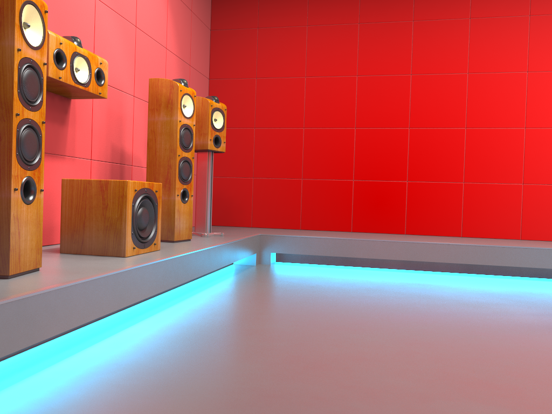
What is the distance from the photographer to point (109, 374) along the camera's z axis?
4.73 feet

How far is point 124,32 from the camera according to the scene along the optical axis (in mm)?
3282

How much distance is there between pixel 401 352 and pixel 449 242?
6.98ft

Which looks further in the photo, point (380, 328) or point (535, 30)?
point (535, 30)

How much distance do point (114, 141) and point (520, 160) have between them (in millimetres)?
3446

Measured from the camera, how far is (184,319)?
2.11 metres

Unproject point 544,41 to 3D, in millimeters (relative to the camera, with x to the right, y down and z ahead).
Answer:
(2377, -1461, 4228)

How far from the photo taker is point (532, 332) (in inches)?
81.8

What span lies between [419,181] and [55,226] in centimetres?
316

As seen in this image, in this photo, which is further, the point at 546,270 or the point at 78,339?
the point at 546,270

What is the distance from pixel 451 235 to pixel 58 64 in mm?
3522

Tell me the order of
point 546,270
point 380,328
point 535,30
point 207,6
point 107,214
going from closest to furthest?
point 380,328
point 107,214
point 546,270
point 535,30
point 207,6

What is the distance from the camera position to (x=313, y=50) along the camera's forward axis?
467 centimetres

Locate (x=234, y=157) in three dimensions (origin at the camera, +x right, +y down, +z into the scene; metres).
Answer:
(-0.42, -0.51, 4.85)

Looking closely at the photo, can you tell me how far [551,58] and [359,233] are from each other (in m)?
2.28

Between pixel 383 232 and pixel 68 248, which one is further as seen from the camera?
pixel 383 232

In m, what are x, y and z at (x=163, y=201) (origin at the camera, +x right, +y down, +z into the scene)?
(-0.71, -0.03, 3.02)

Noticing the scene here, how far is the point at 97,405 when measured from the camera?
1227 mm

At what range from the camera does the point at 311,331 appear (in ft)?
6.53

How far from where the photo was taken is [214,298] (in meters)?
2.58

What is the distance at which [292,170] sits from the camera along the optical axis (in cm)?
472

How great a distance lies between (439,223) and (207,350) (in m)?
3.27

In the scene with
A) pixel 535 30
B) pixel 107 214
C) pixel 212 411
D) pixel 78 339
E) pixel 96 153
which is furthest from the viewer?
pixel 535 30
